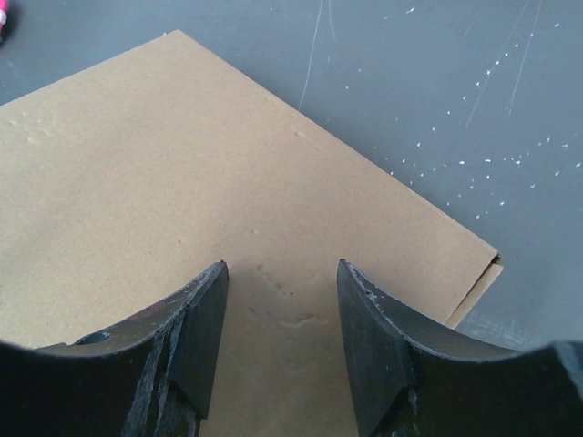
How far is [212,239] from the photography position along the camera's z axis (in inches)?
6.56

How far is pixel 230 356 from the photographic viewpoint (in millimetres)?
145

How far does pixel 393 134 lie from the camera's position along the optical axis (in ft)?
0.835

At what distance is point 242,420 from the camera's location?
0.136 meters

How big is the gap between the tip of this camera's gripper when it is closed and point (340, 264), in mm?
24

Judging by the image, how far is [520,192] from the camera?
223 mm

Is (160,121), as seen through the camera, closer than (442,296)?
No

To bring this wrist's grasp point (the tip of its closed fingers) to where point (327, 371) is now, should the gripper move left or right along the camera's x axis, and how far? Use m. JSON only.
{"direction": "right", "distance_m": 0.018}

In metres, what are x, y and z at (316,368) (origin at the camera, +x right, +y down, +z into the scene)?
(0.010, 0.060, 0.145)

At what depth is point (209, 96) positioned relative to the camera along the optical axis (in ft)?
0.692

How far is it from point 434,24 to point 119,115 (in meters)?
0.230

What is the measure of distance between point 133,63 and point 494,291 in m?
0.265

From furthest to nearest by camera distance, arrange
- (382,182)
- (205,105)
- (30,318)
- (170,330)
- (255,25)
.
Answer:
1. (255,25)
2. (205,105)
3. (382,182)
4. (30,318)
5. (170,330)

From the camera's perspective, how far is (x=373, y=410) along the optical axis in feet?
0.293

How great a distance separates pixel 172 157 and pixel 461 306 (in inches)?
6.21

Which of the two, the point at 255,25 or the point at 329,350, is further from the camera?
the point at 255,25

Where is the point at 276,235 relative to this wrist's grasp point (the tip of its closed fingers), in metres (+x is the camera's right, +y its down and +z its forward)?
(-0.003, -0.014, 0.020)

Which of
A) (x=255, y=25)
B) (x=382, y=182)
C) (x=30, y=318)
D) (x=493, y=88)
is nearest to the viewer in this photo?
(x=30, y=318)

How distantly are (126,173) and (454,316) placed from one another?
171 mm

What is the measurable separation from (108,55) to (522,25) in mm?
361

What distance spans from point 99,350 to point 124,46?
37.1 cm

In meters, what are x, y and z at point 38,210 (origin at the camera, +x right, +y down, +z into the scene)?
(-0.121, -0.005, 0.169)

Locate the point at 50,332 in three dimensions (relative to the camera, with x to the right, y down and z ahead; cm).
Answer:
(-9.8, 4.5, 14.4)

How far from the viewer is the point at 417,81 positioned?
0.846 feet

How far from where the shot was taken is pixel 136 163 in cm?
18.5

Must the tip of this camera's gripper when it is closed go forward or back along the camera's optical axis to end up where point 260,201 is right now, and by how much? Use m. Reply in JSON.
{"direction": "forward", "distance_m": 0.028}
